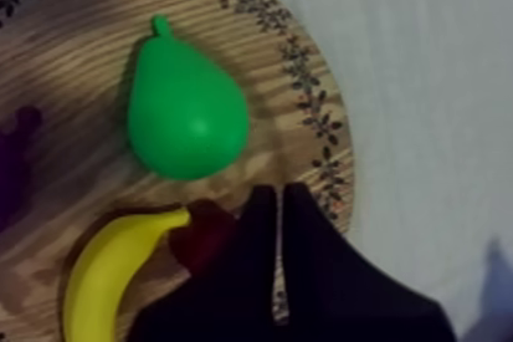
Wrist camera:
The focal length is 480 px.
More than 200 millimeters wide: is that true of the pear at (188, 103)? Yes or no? No.
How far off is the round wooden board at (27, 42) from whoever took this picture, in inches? The camera is 10.6 inches from the round wooden board at (27, 42).
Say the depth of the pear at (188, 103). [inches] The pear at (188, 103) sits about 10.1 inches away.
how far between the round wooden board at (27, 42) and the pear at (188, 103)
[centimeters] I get 11.3 centimeters.
